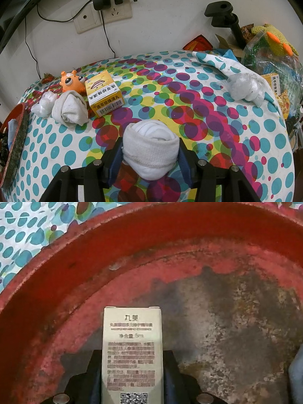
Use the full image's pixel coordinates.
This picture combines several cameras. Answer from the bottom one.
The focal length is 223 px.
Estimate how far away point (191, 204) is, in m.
0.134
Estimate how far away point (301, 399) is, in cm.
10.2
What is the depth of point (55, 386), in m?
0.123
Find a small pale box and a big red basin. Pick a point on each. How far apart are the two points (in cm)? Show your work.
Small pale box: at (133, 369), depth ~ 10.0 cm
Big red basin: at (207, 207), depth ~ 13.5 cm
Difference across the image ~ 10.7 cm
Depth difference = 13.5 - 10.0 = 3.5 cm
Distance = sqrt(difference across the image**2 + depth difference**2) = sqrt(10.7**2 + 3.5**2) = 11.3 cm
